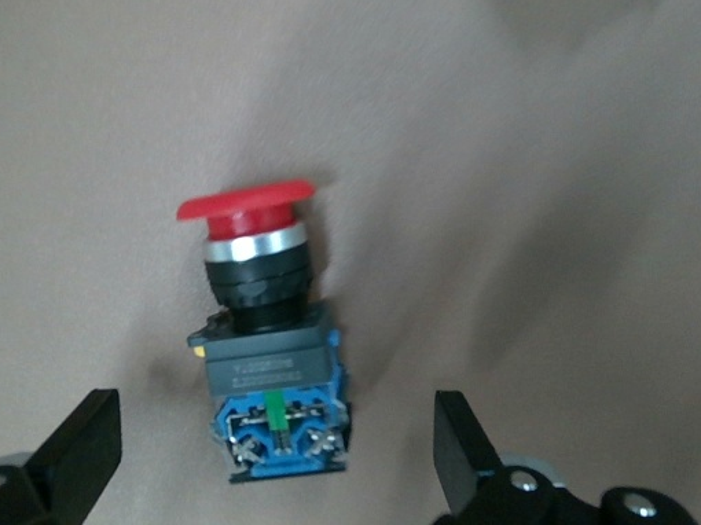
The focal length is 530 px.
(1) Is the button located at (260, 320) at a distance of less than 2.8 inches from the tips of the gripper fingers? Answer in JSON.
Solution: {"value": true}
